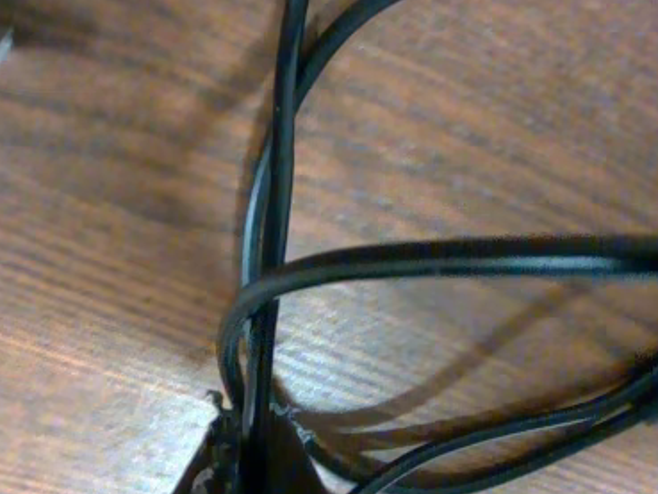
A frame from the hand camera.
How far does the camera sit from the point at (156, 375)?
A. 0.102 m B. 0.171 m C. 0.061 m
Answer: A.
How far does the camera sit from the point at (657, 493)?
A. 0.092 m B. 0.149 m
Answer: B.
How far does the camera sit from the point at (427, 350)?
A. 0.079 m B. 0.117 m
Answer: B.
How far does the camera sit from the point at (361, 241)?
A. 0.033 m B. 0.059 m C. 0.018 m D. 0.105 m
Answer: D.
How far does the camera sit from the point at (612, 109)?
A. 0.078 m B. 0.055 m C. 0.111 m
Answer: C.
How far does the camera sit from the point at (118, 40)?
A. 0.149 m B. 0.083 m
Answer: B.
